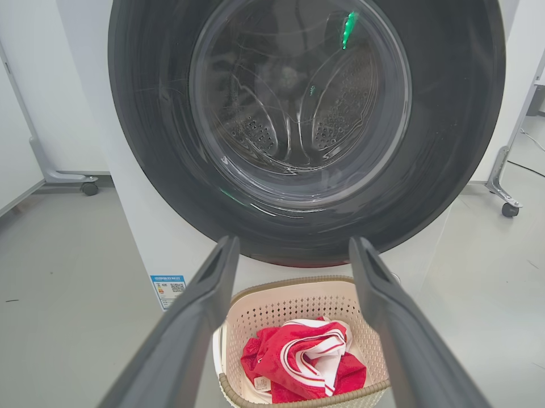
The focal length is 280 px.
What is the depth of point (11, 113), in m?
0.82
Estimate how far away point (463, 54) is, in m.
0.32
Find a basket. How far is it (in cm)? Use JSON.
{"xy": [307, 298], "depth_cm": 54.7}
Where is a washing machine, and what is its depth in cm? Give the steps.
Location: (295, 114)
Edges: (105, 154), (482, 154)
Size in pixels = 482 - 105 = 377 px
Real size ≈ 53.1 cm
Depth = focal length · real size / size in pixels = 280 · 53.1 / 377 = 39.4 cm
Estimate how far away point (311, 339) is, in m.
0.44
